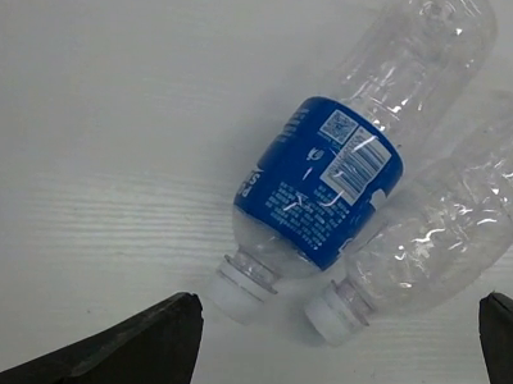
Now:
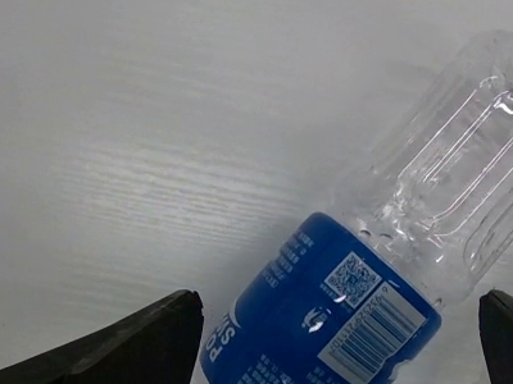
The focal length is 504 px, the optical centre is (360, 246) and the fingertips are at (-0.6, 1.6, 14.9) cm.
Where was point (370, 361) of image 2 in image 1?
[356, 183]
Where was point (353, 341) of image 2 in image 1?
[343, 167]
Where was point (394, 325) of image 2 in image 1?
[370, 157]
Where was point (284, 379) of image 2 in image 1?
[298, 195]
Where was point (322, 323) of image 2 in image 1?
[321, 156]
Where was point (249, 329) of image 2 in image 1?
[270, 170]
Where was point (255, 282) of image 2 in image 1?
[271, 145]
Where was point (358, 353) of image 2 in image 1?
[347, 177]
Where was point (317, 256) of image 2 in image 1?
[312, 118]
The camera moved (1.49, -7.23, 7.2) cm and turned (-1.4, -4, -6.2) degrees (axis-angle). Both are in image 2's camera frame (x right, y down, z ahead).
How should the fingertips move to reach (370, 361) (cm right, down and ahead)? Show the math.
Match in image 1: (356, 183)
Lens distortion: small
Corrected for the turn = (356, 183) rotated by (1.4, 4, 6.2) degrees = (399, 172)
Shift in y = 172 - 361 = -189 px
Pixels from centre = 172 - 246 = -74 px
Depth = (focal length * move down - pixels from centre * move ahead) / shift = (504 * (-7.23) - (-74) * 7.2) / (-189) = (-3643.92 - (-532.8)) / (-189) = -3111.12 / (-189) = 16.5 cm
Right of the camera = (x - centre x) * depth / focal length = (370 - 360) * 16.5 / 504 = 0.3 cm
Down from the camera = (y - centre y) * depth / focal length = (361 - 246) * 16.5 / 504 = 3.8 cm
Offset = (right, down, depth) - fingertips = (0.3, 3.8, 16.5) - (-0.6, 1.6, 14.9) = (0.9, 2.2, 1.6) cm
Between the fingers? no
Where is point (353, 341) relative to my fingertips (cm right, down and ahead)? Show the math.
Match in image 1: (343, 167)
Lens distortion: small
Corrected for the turn = (343, 167) rotated by (1.4, 4, 6.2) degrees = (387, 155)
Shift in y = 155 - 341 = -186 px
Pixels from centre = 155 - 246 = -91 px
Depth = (focal length * move down - pixels from centre * move ahead) / shift = (504 * (-7.23) - (-91) * 7.2) / (-186) = (-3643.92 - (-655.2)) / (-186) = -2988.72 / (-186) = 16.1 cm
Right of the camera = (x - centre x) * depth / focal length = (353 - 360) * 16.1 / 504 = -0.2 cm
Down from the camera = (y - centre y) * depth / focal length = (341 - 246) * 16.1 / 504 = 3.0 cm
Offset = (right, down, depth) - fingertips = (-0.2, 3.0, 16.1) - (-0.6, 1.6, 14.9) = (0.4, 1.4, 1.2) cm
Between the fingers? maybe
